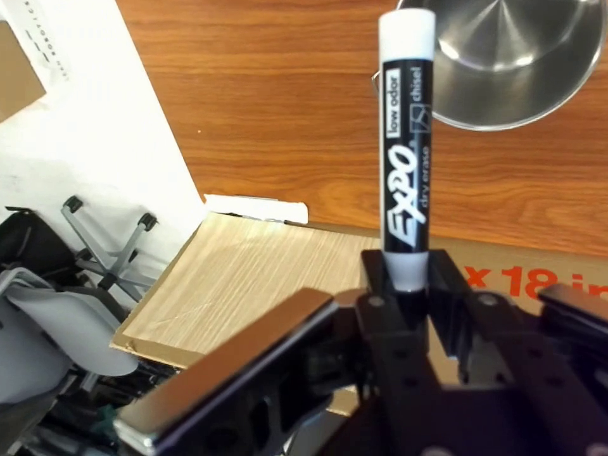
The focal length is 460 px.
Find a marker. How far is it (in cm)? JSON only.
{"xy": [404, 24], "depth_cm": 14.2}
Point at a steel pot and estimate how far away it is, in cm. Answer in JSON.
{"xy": [520, 46], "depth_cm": 27.8}
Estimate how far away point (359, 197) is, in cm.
41.0
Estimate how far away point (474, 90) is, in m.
0.280
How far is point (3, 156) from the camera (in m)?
1.945
